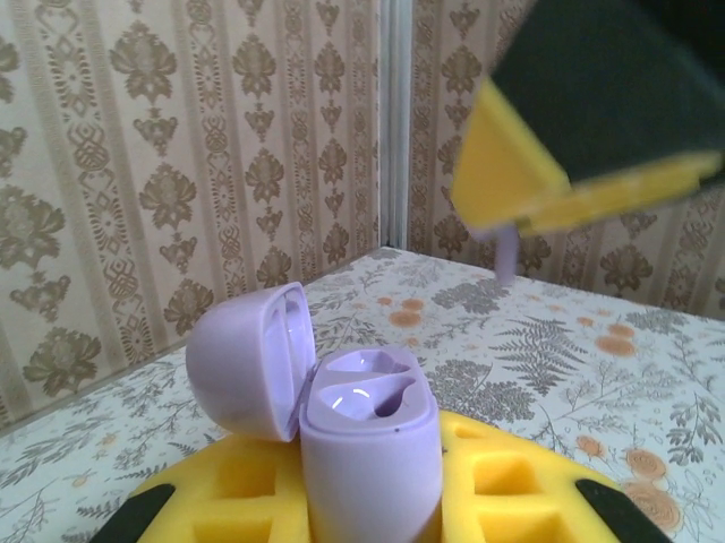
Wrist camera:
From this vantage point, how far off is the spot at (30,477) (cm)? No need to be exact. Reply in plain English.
The depth of the spot at (30,477) is 33 cm.

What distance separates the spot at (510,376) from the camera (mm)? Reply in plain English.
The camera sees the spot at (510,376) at a depth of 440 mm.

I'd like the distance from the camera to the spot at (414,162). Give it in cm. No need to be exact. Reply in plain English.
The camera is separated from the spot at (414,162) by 79 cm.

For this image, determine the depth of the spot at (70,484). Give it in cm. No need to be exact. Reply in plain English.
From where the picture was taken, the spot at (70,484) is about 32 cm away.

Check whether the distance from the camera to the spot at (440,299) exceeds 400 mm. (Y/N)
Y.

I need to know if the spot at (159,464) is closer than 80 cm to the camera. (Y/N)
Y.

